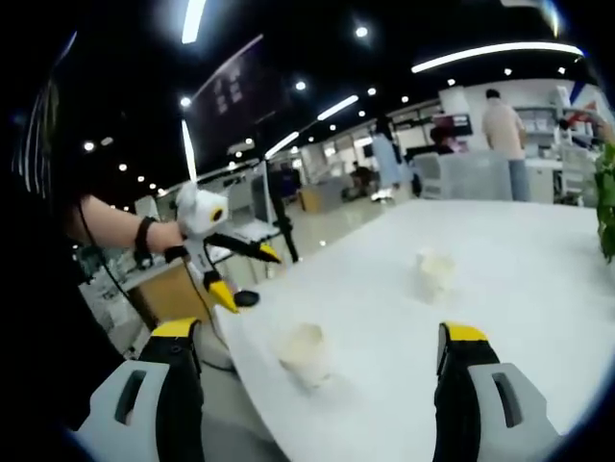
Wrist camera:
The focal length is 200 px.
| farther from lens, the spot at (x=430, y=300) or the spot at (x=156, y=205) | The spot at (x=156, y=205) |
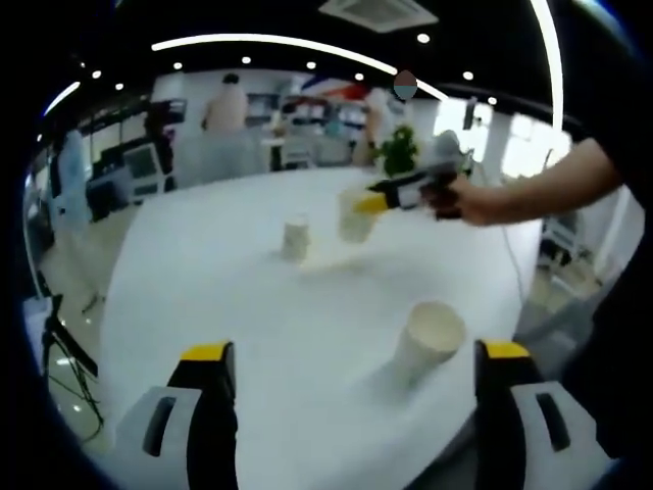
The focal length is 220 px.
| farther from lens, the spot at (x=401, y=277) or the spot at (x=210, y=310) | The spot at (x=401, y=277) |
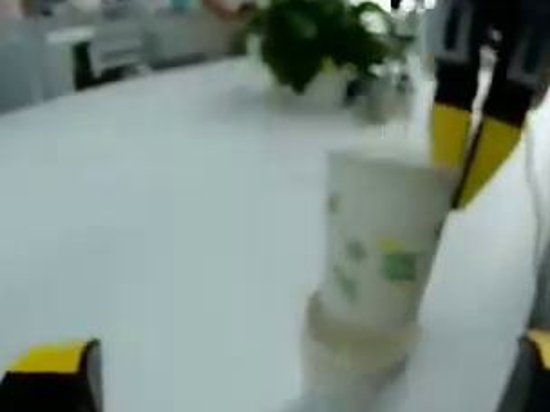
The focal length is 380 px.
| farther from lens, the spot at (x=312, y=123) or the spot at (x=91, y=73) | The spot at (x=91, y=73) |
